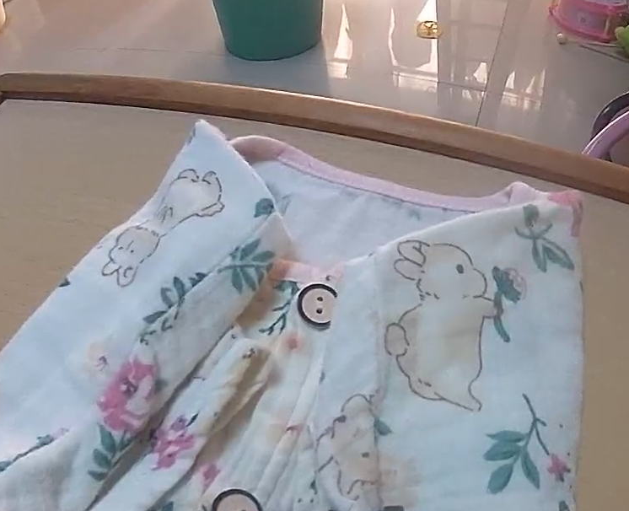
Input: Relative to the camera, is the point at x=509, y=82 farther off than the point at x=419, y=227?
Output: Yes
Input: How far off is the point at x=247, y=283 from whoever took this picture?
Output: It's about 0.202 m away.
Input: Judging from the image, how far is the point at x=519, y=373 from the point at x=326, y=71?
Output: Estimated: 1.028 m.
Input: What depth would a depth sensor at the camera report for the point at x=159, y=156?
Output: I'd say 0.281 m.
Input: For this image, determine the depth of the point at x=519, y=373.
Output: Depth: 0.171 m.
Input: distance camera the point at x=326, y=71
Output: It's roughly 1.128 m from the lens.
